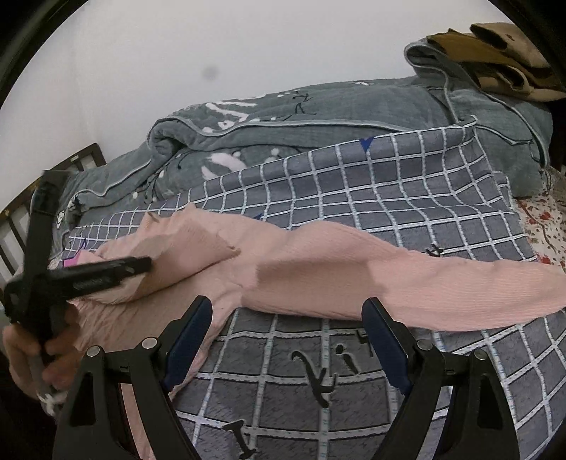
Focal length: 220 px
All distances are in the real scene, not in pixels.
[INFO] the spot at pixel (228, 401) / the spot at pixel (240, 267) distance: 0.138 metres
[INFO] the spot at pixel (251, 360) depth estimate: 0.141 metres
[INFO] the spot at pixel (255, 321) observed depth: 0.173 metres
